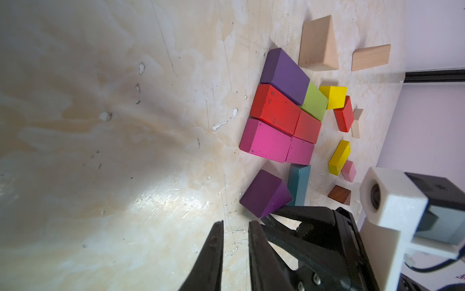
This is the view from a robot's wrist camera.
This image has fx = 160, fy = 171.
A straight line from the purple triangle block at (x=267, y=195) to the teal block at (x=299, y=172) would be seventy-five millimetres long.
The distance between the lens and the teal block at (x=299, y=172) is two hundred twelve millimetres.
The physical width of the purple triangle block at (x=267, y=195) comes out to thirty-eight millimetres.
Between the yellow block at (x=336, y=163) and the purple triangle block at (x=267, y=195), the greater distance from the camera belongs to the yellow block.
